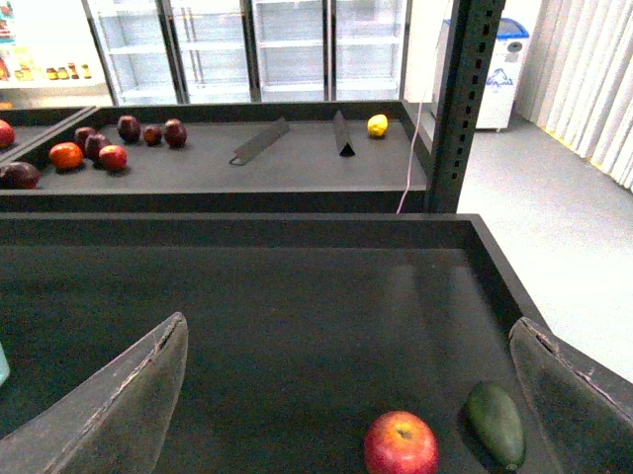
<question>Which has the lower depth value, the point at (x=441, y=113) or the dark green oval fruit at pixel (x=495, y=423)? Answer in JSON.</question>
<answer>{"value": "dark green oval fruit at pixel (x=495, y=423)"}</answer>
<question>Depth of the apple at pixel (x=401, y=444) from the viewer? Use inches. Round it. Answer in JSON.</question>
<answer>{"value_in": 16}</answer>
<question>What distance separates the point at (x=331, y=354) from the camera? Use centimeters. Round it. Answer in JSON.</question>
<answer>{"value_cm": 59}</answer>
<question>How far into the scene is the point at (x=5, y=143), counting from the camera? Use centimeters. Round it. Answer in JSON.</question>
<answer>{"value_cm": 126}</answer>
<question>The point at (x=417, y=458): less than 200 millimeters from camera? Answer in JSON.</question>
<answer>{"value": false}</answer>
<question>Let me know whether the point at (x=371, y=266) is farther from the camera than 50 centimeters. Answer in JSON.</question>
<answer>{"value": true}</answer>
